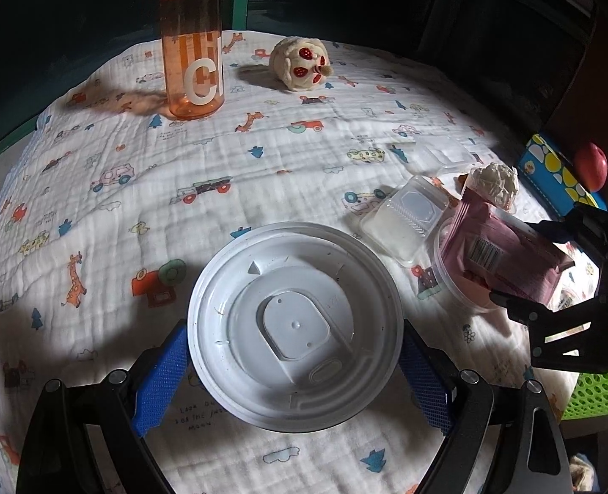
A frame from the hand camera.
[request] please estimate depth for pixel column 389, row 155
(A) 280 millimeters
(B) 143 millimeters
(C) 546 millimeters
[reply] (A) 280 millimeters
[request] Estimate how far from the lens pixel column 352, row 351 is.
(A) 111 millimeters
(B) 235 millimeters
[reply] (A) 111 millimeters
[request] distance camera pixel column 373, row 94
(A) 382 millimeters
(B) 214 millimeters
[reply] (A) 382 millimeters
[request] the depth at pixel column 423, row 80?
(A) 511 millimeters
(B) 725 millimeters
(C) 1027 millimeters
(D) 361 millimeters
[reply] (A) 511 millimeters
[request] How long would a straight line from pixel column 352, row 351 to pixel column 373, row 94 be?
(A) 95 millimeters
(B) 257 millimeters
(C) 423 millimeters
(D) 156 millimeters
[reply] (C) 423 millimeters
